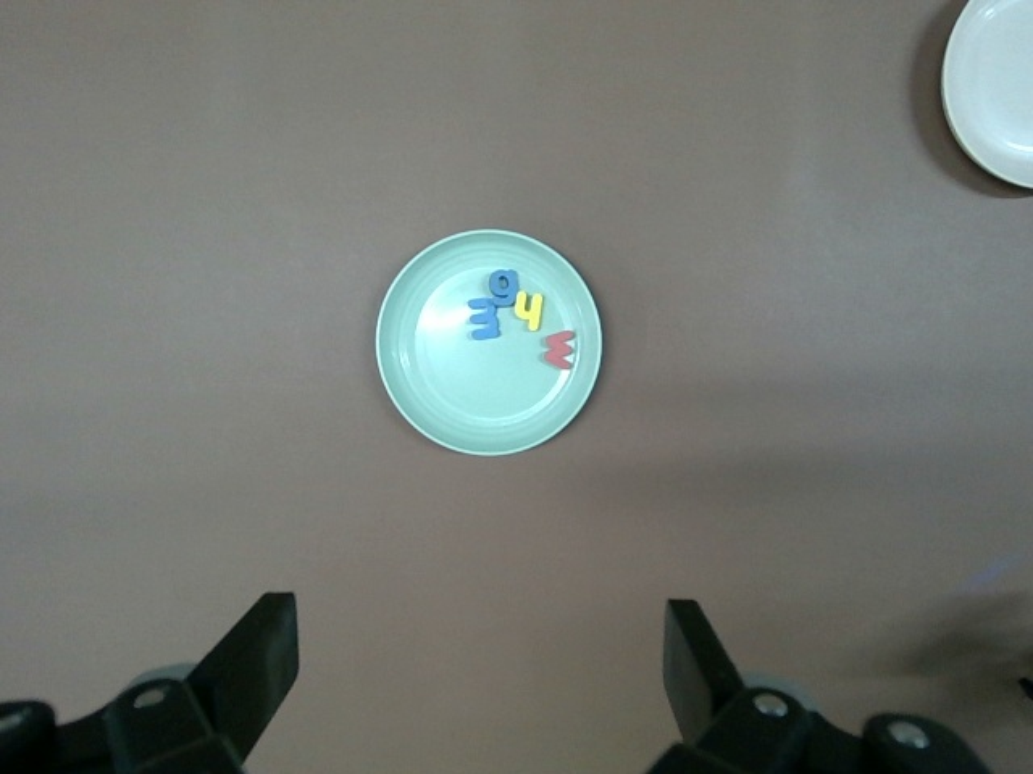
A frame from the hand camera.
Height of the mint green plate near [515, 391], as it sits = 21 mm
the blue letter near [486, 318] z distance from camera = 568 mm
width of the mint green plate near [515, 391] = 201 mm
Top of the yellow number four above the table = 15 mm
